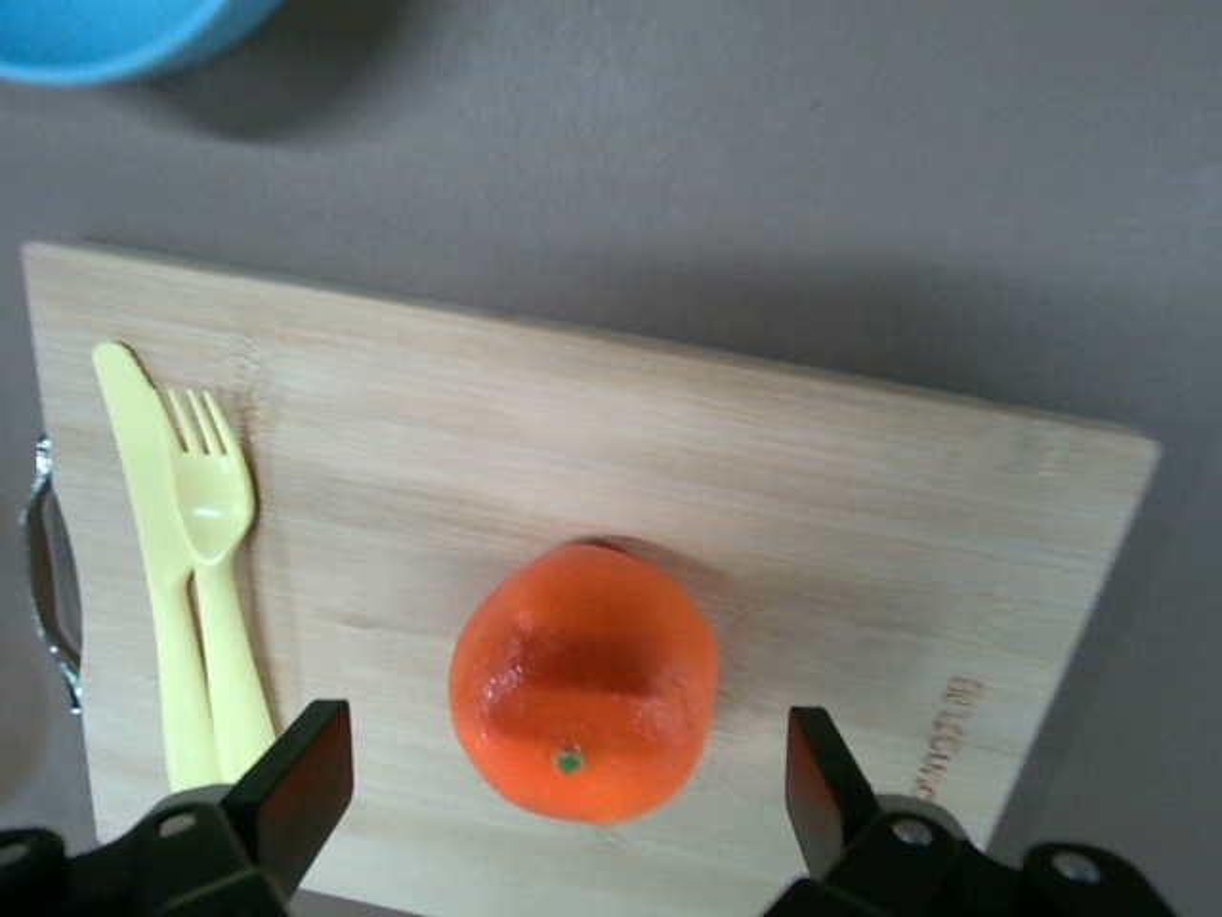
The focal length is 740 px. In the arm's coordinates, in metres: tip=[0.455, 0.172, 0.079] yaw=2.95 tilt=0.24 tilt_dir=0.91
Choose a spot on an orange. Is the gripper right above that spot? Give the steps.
Orange: at (583, 667)
Going straight down, the gripper lands at: (585, 689)
Error right in the picture ≈ -0.001 m
Error up in the picture ≈ 0.006 m
Picture right, in the arm's axes = (cos(yaw), sin(yaw)) = (cos(2.95), sin(2.95)) = (-0.982, 0.190)
Picture up, in the arm's axes = (-sin(yaw), cos(yaw)) = (-0.190, -0.982)
Move = error right × picture right + error up × picture up = -0.001 × (-0.982, 0.190) + 0.006 × (-0.190, -0.982) = (0.000, -0.006) m
Target = tip + move = (0.455, 0.172) + (0.000, -0.006) = (0.455, 0.166) m
Length of the move = √(0.000² + (-0.006)²) = 0.006 m
Lined up (within 0.02 m)? 0.006 < 0.02, so yes
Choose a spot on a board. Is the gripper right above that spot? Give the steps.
Board: at (892, 553)
Going straight down, the gripper lands at: (585, 689)
Error right in the picture ≈ 0.085 m
Error up in the picture ≈ 0.017 m
Picture right, in the arm's axes = (cos(yaw), sin(yaw)) = (cos(2.95), sin(2.95)) = (-0.982, 0.190)
Picture up, in the arm's axes = (-sin(yaw), cos(yaw)) = (-0.190, -0.982)
Move = error right × picture right + error up × picture up = 0.085 × (-0.982, 0.190) + 0.017 × (-0.190, -0.982) = (-0.087, -0.001) m
Target = tip + move = (0.455, 0.172) + (-0.087, -0.001) = (0.368, 0.171) m
Length of the move = √((-0.087)² + (-0.001)²) = 0.087 m
Lined up (within 0.02 m)? 0.087 ≥ 0.02, so no
